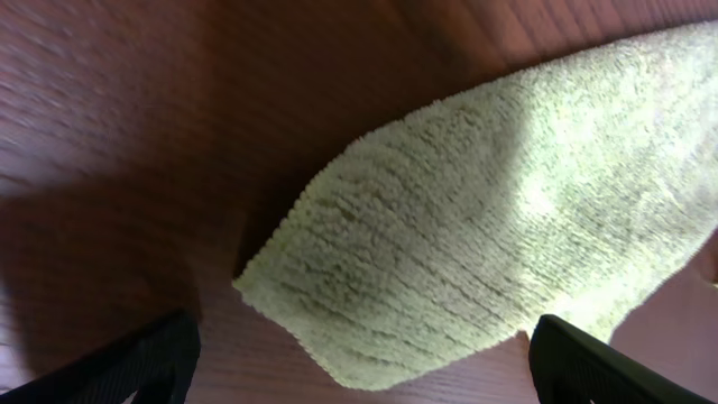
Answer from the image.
Does the TCP fall short of the ribbed green cloth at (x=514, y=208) after 4 cm along its heading? Answer yes or no.

Yes

Relative to where the hand is now, is the ribbed green cloth left or right?

Right

